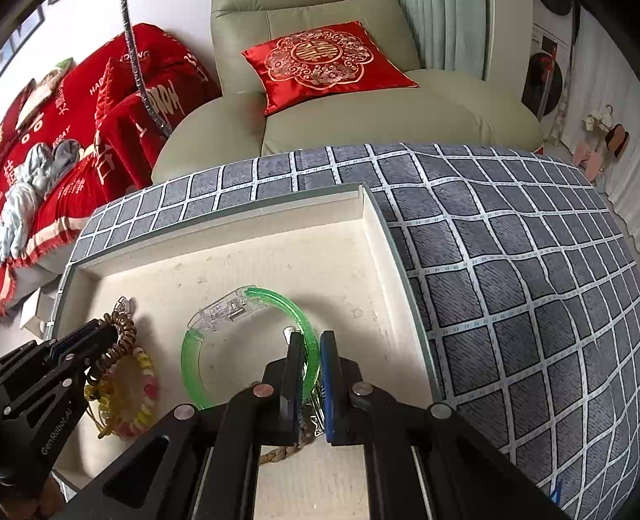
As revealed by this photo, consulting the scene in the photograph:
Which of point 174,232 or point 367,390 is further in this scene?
point 174,232

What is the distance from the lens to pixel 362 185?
0.539 ft

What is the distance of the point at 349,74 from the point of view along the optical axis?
0.544 m

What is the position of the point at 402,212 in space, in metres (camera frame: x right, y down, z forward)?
(0.065, -0.038, 0.194)

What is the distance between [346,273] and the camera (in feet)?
0.549

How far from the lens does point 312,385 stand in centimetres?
10.9

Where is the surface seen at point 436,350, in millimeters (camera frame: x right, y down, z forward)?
(69, 52, 134)

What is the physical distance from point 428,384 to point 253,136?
0.517 m

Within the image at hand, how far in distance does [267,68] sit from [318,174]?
0.615 m

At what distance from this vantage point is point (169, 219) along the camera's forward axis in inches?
9.06

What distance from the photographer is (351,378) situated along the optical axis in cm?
8.5

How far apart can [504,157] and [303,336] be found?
299 mm

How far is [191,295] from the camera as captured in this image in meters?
0.170

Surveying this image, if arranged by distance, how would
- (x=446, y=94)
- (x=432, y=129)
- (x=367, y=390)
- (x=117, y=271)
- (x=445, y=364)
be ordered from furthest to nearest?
1. (x=446, y=94)
2. (x=432, y=129)
3. (x=117, y=271)
4. (x=445, y=364)
5. (x=367, y=390)

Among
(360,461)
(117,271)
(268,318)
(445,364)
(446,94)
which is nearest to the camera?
(360,461)

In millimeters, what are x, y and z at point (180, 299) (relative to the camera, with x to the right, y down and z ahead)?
(-103, 28, 169)

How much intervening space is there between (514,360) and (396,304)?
92 millimetres

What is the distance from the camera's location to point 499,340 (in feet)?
0.423

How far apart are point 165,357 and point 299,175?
0.638 ft

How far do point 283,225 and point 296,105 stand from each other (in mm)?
519

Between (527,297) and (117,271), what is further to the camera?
(117,271)

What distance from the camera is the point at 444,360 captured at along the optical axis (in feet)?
0.425

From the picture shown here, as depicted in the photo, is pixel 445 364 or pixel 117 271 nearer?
pixel 445 364
